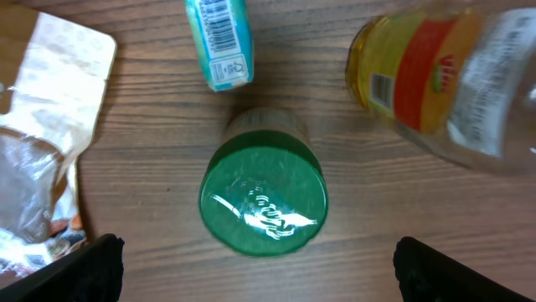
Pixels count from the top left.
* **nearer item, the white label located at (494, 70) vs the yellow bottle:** the white label
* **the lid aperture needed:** 0.061 metres
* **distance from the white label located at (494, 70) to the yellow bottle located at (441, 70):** 0.022 metres
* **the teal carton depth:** 0.135 metres
